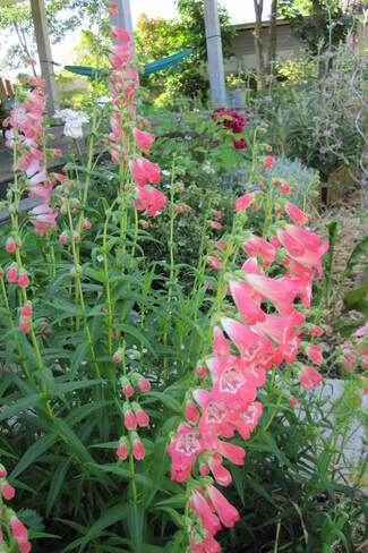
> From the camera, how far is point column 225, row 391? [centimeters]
Somewhere near 58.9 cm.
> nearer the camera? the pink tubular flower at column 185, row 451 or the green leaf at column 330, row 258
Going with the pink tubular flower.
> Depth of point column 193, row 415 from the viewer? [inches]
The camera is 24.1 in from point column 193, row 415.
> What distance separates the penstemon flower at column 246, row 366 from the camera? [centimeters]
Somewhere near 59.5 cm.
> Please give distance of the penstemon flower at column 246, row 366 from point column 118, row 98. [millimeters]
That's roughly 391 mm.
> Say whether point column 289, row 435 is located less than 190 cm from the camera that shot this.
yes
